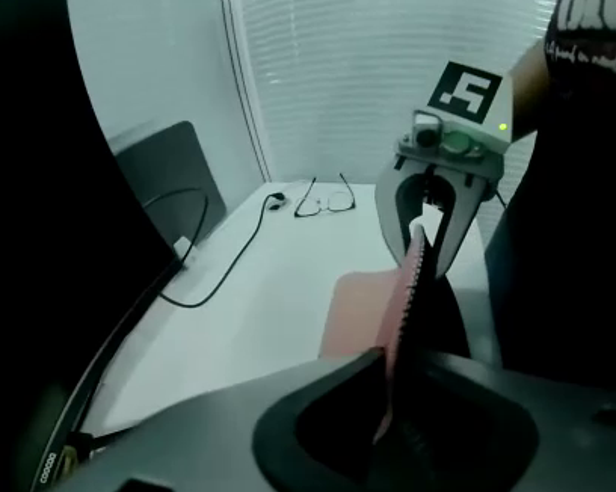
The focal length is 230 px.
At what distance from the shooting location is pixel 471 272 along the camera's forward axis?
0.309 metres

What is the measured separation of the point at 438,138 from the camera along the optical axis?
0.159 metres

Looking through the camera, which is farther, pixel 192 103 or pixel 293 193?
pixel 293 193

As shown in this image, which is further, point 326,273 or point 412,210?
point 326,273

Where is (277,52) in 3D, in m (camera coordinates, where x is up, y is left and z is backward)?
(0.476, 0.108, -0.483)

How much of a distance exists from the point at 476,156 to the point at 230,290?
411 mm

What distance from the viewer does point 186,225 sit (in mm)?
482

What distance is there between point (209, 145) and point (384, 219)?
522 mm

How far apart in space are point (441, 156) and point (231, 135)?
577 mm

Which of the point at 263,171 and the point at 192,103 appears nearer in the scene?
the point at 192,103

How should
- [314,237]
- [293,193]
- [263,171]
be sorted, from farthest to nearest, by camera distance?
[263,171]
[293,193]
[314,237]

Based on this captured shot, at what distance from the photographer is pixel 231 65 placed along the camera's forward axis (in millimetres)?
526

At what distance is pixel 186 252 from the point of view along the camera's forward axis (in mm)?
469

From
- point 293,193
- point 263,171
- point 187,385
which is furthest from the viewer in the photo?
point 263,171

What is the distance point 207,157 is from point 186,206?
14.8cm

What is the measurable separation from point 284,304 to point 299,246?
131 mm

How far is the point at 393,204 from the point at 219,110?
559 mm

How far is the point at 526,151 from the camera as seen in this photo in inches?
14.32

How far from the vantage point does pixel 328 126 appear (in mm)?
560

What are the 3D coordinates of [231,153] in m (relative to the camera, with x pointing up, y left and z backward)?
(0.245, 0.214, -0.610)

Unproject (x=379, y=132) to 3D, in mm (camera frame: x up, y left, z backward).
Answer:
(288, -166, -512)

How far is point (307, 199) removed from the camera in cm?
58.9

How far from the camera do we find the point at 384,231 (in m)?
0.185
